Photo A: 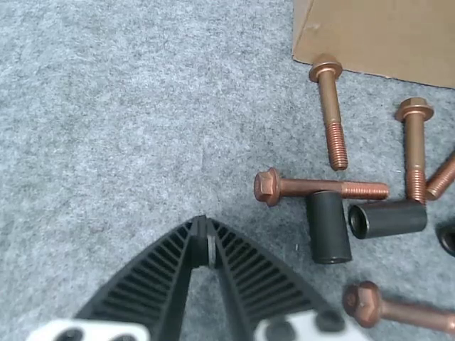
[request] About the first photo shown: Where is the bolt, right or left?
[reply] right
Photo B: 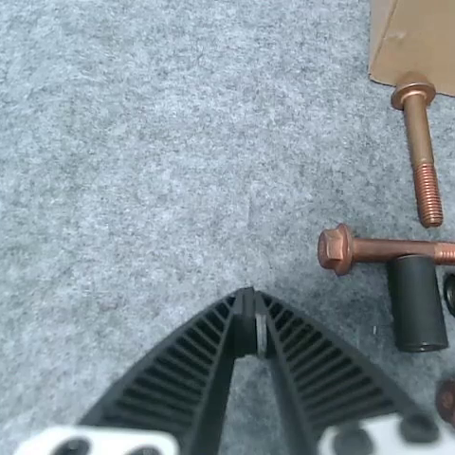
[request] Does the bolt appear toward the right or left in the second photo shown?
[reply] right
